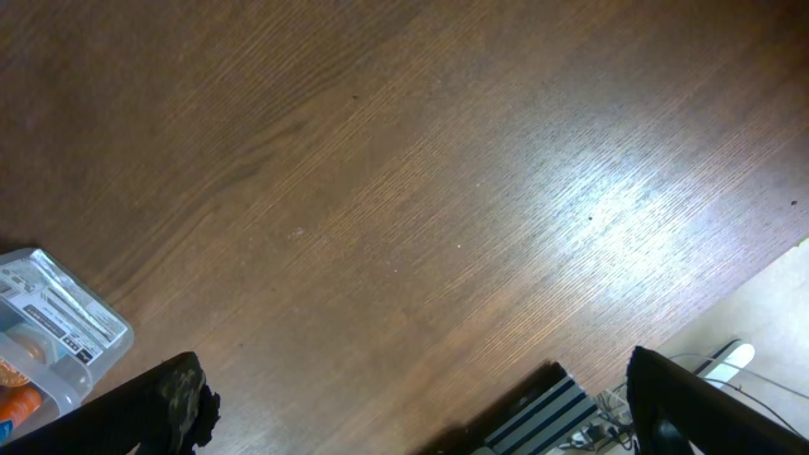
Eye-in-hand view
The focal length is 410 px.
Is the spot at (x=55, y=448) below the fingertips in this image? Yes.
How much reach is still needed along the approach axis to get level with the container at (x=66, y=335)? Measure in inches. 6.2 in.
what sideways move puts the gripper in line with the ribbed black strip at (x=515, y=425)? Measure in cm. Right: 10.9 cm.
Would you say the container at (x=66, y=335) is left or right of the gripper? Left.
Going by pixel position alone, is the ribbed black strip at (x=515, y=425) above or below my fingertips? Below.
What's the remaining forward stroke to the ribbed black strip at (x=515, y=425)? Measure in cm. 20.8 cm.
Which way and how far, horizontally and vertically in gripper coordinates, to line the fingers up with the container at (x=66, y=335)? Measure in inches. Left: 9.4 in, down: 4.7 in.
